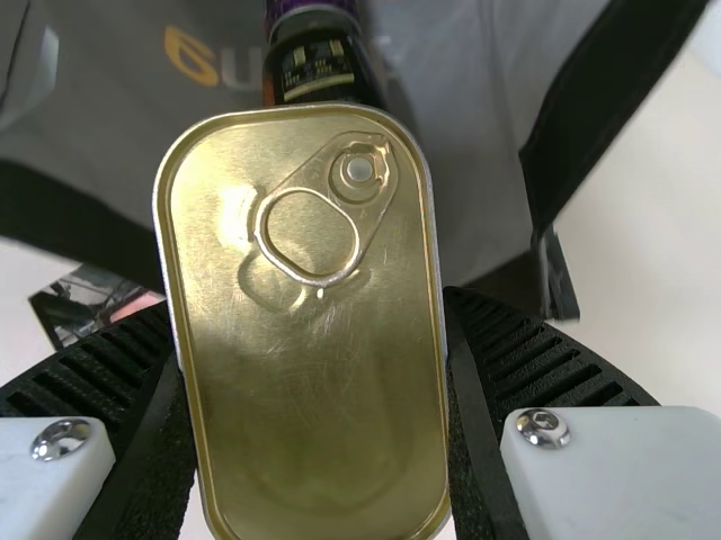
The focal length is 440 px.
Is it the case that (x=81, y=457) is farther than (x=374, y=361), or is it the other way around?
(x=374, y=361)

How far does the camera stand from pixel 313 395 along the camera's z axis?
89mm

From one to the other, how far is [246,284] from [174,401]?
2.5cm

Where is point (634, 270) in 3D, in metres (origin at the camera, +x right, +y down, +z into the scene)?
(0.161, 0.001, 0.258)

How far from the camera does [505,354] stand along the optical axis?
0.088 meters

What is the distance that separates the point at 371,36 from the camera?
29.4 cm

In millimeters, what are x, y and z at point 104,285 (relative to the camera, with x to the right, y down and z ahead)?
(-146, 9, 249)

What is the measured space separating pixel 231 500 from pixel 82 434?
3.7 cm

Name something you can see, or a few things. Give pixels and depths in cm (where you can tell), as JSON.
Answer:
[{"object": "dark bottle", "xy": [322, 68]}, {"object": "tin", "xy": [314, 384], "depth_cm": 8.9}]

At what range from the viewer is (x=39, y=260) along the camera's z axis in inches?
9.89

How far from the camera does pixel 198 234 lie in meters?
0.086

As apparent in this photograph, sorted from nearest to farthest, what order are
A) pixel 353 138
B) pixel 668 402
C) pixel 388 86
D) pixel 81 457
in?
pixel 81 457
pixel 353 138
pixel 668 402
pixel 388 86

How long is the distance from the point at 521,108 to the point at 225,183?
0.251 m

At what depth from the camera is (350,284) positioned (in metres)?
0.088

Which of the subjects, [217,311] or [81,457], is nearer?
[81,457]

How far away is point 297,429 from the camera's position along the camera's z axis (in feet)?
0.292

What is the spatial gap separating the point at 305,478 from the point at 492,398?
1.64 inches

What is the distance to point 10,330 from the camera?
0.240 m
